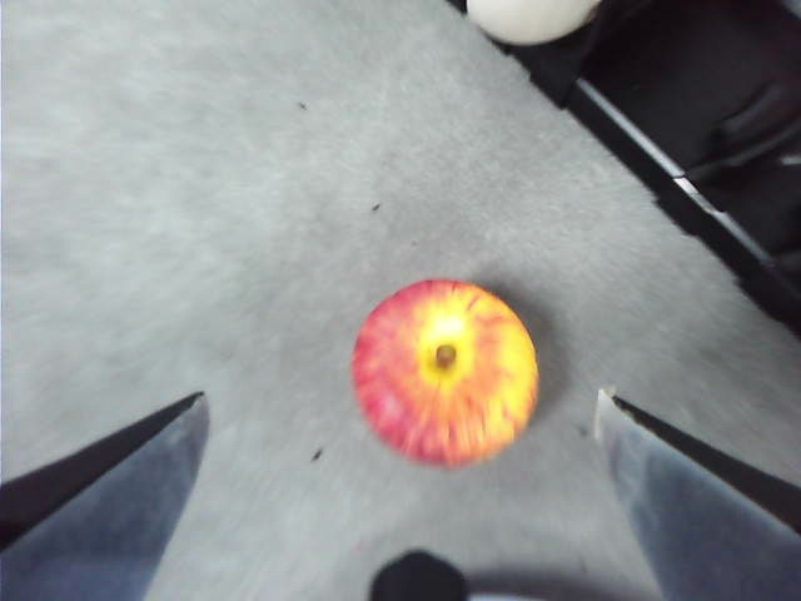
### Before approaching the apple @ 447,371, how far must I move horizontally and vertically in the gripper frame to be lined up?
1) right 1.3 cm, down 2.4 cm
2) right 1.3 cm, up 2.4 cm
1

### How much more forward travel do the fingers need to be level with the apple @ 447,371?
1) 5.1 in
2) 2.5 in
2

